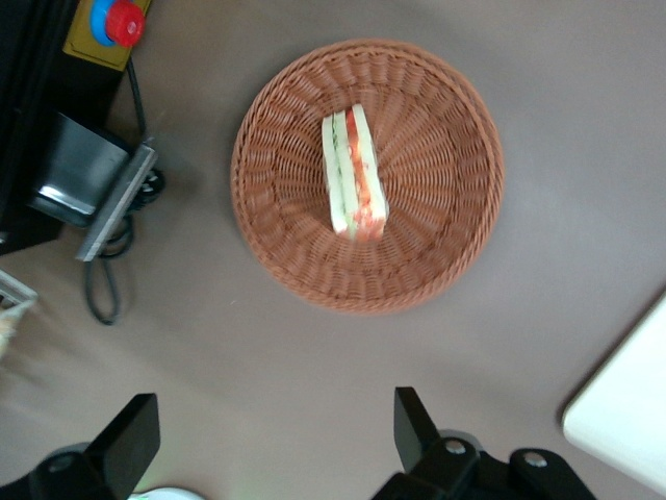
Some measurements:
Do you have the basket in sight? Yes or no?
yes
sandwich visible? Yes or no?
yes
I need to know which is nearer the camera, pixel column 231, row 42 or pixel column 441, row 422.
pixel column 231, row 42
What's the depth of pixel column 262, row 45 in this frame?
approx. 45.7cm
